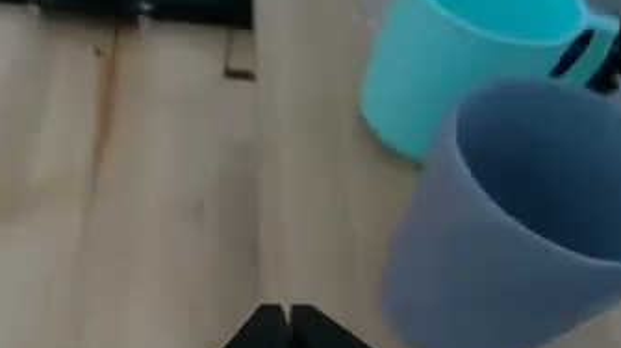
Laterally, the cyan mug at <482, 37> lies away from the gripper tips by 9.3 centimeters right.
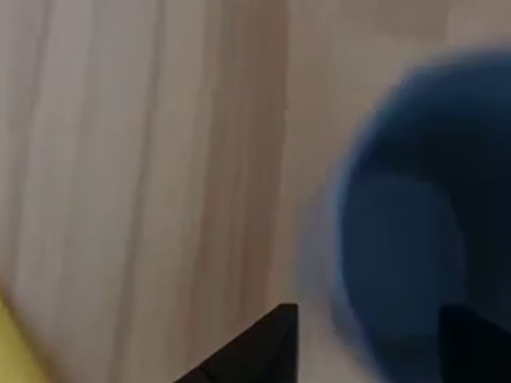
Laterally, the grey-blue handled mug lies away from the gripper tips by 5.0 centimeters right.
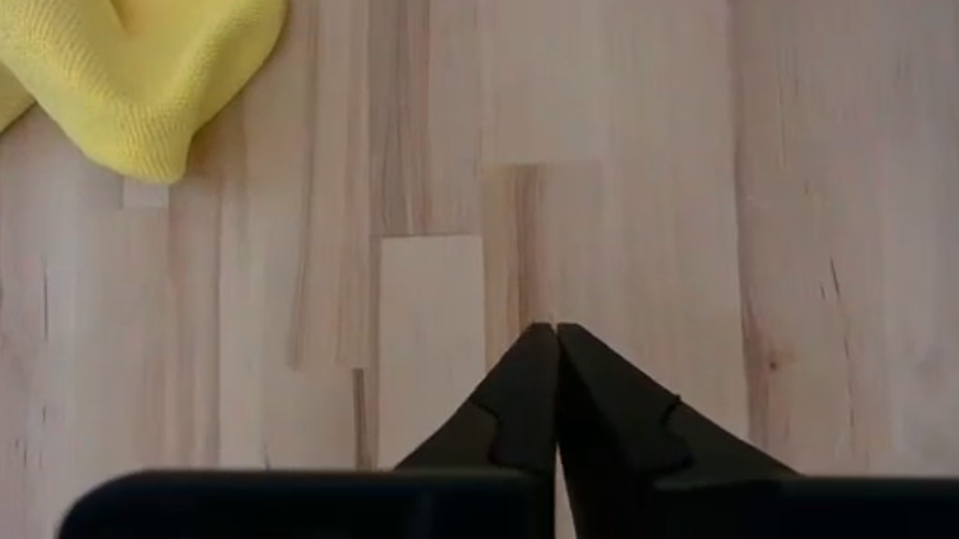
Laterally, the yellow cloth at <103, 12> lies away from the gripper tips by 16.7 centimeters left.
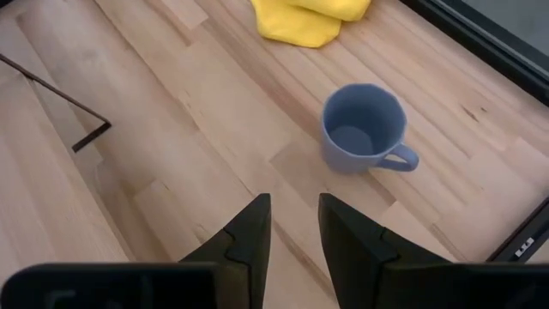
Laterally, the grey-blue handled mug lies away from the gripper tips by 10.3 centimeters right.
